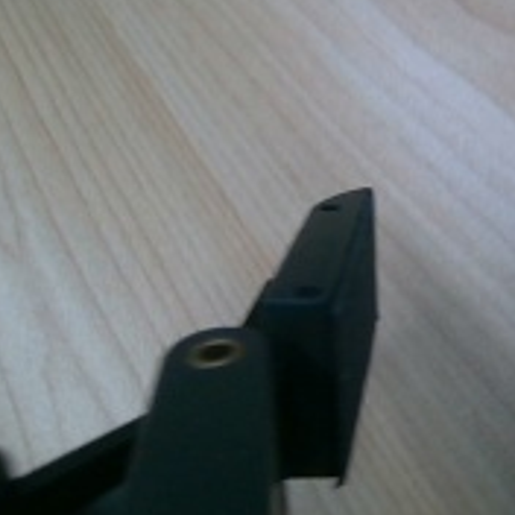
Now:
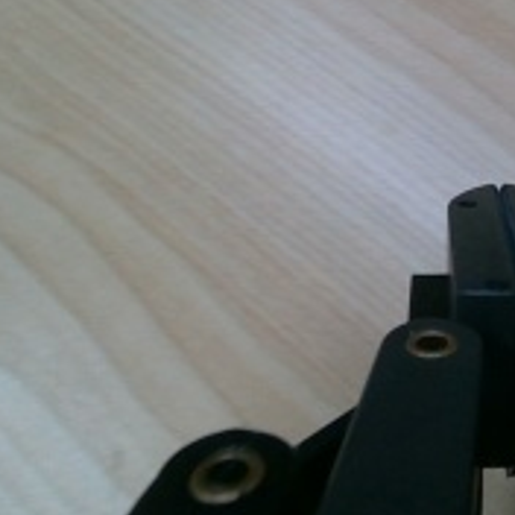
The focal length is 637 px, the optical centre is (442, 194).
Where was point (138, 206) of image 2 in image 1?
out of view
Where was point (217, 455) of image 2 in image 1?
on the gripper
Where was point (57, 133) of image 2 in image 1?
out of view
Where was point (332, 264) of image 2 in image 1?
out of view
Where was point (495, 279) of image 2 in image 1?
on the gripper
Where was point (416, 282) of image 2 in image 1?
on the gripper
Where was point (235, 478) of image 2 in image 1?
on the gripper
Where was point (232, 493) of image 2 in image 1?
on the gripper
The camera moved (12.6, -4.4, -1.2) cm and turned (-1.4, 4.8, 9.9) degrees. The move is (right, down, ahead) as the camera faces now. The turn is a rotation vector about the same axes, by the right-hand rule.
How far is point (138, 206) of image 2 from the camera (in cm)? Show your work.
In image 1: out of view, so can't triangulate
Depth ≈ 16.0 cm
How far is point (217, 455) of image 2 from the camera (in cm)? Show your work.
In image 1: it moves with the camera, so can't triangulate
Depth ≈ 5.8 cm
